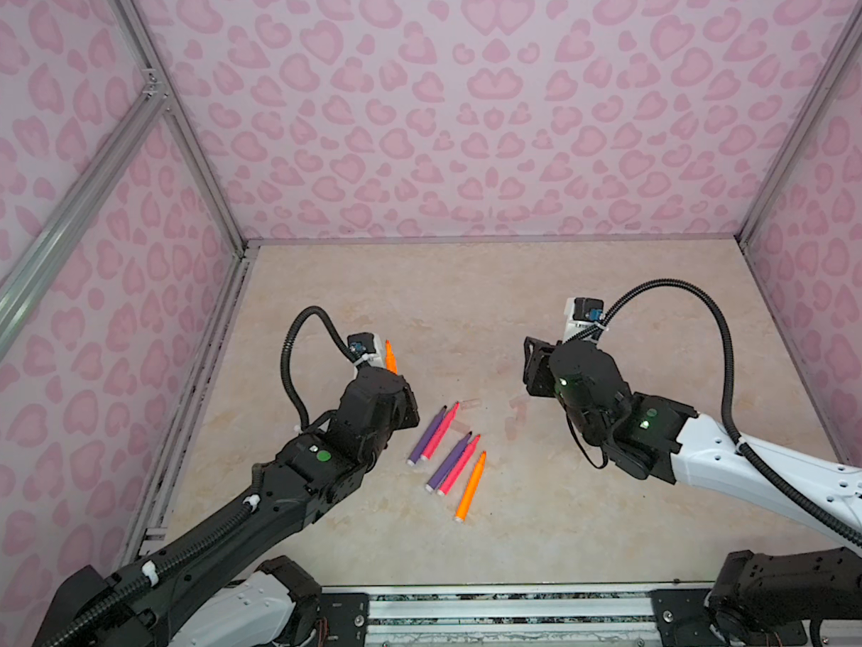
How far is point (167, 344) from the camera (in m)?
1.013
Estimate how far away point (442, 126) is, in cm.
104.5
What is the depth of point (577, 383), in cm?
58.1
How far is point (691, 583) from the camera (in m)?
0.793
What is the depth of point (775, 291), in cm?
117.4
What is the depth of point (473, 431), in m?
0.933
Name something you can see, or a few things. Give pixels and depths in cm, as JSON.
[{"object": "small pink pen", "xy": [436, 439], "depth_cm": 91.8}, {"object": "orange pen", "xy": [475, 475], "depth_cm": 87.9}, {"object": "small purple pen cap", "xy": [419, 451], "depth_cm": 90.5}]
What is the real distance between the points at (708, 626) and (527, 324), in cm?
56.8
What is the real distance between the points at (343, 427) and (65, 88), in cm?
63.0
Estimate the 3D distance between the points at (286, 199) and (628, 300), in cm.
81.4
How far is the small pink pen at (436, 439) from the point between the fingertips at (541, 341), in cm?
27.2
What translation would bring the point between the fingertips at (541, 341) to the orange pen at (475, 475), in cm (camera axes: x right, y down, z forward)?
-9.8, 23.0, 7.7
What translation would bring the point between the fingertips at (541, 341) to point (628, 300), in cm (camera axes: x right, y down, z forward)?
8.9, -6.6, -13.8
